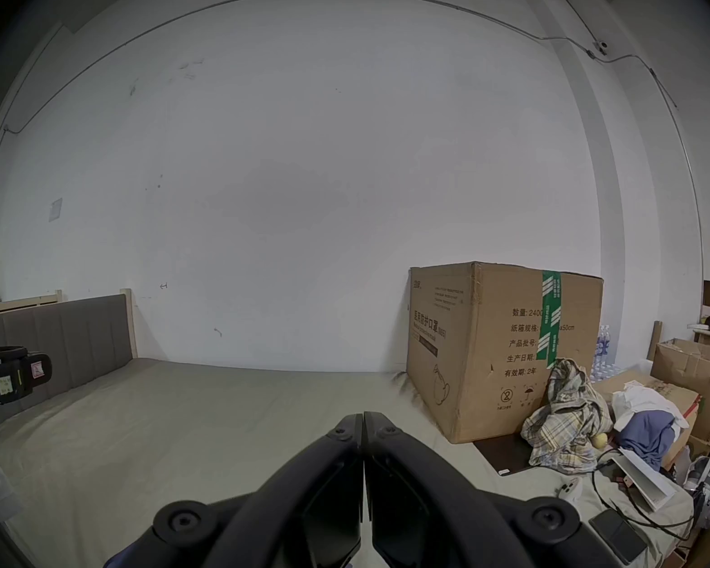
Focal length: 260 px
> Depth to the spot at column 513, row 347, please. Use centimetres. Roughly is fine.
57 cm
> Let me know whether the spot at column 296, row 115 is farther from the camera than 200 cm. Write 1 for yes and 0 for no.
0
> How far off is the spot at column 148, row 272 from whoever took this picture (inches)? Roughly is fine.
44 in
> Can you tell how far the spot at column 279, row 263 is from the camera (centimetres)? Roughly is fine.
114 cm
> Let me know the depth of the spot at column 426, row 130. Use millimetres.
1142 mm
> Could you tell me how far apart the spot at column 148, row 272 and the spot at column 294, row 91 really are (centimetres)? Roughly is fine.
123 cm
